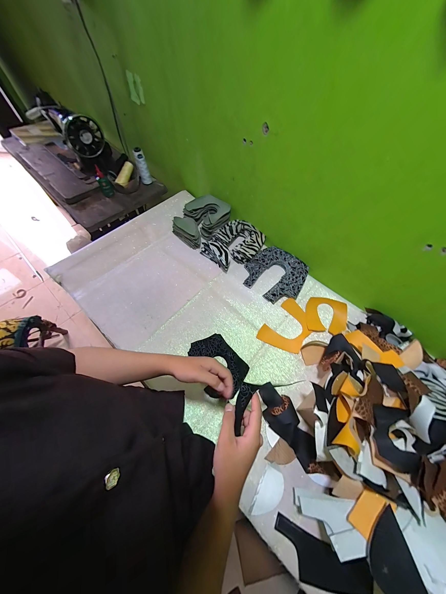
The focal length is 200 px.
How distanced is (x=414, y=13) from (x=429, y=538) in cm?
76.3

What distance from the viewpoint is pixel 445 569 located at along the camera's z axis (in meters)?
0.29

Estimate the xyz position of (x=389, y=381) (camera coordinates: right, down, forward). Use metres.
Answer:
(0.346, 0.176, 0.423)

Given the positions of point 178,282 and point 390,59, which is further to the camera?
point 178,282

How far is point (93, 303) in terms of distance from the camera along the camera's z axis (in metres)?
0.64

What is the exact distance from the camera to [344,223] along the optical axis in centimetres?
52.7

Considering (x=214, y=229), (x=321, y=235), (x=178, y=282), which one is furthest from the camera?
(x=214, y=229)

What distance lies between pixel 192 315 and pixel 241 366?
21.1cm

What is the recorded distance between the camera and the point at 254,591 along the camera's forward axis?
2.810 ft

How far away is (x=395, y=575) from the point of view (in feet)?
0.96

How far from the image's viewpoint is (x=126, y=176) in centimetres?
88.0

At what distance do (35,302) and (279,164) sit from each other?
181.3cm

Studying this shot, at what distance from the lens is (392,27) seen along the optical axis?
302mm

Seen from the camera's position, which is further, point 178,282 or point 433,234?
point 178,282

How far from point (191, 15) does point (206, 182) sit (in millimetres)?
458

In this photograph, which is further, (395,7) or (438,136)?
(438,136)

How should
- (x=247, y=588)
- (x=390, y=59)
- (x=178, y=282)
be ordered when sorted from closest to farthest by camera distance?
(x=390, y=59) → (x=178, y=282) → (x=247, y=588)

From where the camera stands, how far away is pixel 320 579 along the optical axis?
37.3cm

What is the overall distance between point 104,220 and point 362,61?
880 mm

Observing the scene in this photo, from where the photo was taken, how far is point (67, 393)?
21.3 centimetres

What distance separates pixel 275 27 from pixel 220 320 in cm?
63.2

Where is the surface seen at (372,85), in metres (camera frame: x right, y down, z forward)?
(0.259, -0.366, 0.353)

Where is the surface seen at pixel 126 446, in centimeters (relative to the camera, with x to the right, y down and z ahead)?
(-10.0, 15.4, 21.0)
